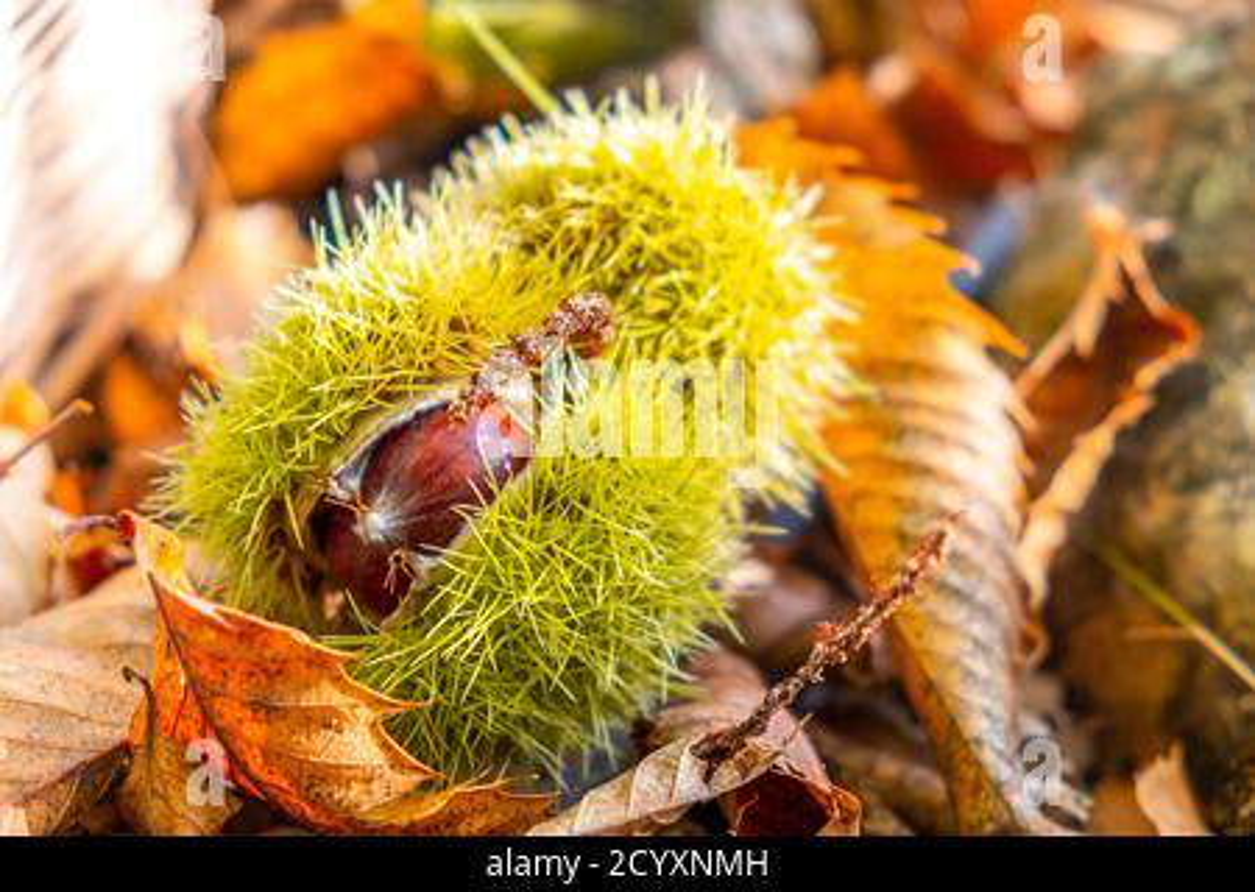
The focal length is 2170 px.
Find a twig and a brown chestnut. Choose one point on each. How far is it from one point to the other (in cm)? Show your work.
Twig: pixel (829, 650), depth ≈ 22.0 cm
Brown chestnut: pixel (414, 497), depth ≈ 23.2 cm
Offset across the image ≈ 4.6 cm
Depth offset = 23.2 − 22.0 = 1.2 cm
Distance = √(offset across the image² + depth offset²) = √(4.6² + 1.2²) = 4.8 cm
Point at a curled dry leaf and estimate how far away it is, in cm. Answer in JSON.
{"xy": [927, 472], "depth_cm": 26.7}
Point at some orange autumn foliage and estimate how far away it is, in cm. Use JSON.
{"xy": [297, 720], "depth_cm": 22.1}
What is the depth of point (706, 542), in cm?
24.3
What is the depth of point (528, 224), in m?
0.253
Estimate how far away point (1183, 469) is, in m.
0.287
